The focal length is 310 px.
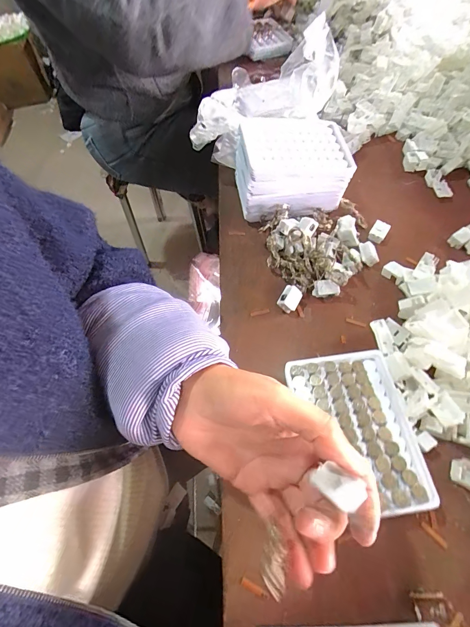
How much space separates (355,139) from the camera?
1.677 ft

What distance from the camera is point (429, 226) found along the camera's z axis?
1.406 feet

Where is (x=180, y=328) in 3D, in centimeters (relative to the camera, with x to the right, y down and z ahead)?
(-4.5, 1.3, 25.4)

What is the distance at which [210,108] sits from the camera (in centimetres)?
42.7

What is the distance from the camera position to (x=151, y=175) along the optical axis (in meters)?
0.836

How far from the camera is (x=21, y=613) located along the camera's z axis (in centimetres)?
17.6

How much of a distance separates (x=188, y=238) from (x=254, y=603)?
1.414 meters

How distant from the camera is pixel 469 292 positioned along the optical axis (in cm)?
30.7

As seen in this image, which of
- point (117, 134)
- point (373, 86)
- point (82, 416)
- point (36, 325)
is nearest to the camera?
point (36, 325)

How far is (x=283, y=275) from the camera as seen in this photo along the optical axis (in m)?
0.381

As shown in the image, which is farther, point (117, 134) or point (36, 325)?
point (117, 134)

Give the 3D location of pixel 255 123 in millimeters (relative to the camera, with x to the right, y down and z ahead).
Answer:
(27, -248, 402)

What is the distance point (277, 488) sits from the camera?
223mm

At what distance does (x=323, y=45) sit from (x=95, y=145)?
621 mm

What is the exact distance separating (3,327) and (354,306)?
0.327 m

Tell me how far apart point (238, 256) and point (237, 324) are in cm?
9.8

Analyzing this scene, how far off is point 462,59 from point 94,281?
29.70 inches

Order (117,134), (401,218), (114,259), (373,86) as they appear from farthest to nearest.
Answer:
(117,134) → (373,86) → (401,218) → (114,259)

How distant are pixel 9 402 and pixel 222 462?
0.469ft

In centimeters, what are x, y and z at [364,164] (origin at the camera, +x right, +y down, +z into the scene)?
(20.7, -23.9, 49.3)

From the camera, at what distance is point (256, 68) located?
0.689 meters

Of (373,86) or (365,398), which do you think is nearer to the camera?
(365,398)

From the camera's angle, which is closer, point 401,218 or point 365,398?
point 365,398
